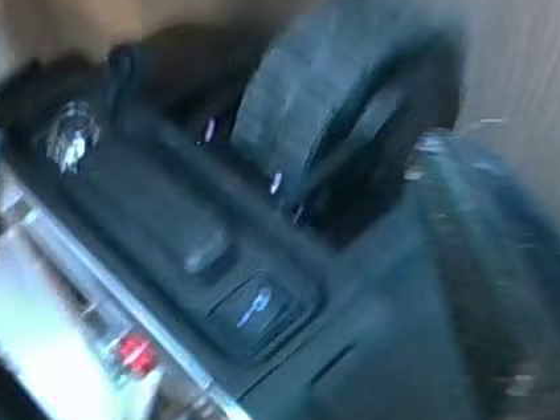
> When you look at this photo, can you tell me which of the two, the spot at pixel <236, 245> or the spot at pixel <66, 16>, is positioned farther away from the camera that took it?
The spot at pixel <66, 16>
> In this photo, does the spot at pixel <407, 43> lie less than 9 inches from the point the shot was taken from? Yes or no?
No
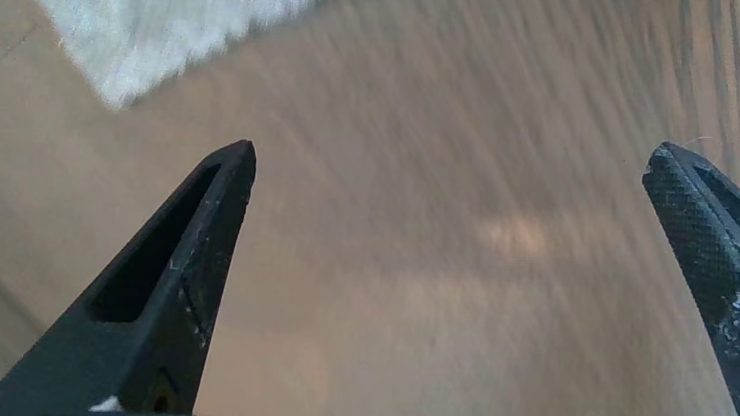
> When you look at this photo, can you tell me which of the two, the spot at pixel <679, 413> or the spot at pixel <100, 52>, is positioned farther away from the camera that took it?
The spot at pixel <100, 52>
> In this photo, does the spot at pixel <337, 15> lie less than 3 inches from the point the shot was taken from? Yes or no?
No
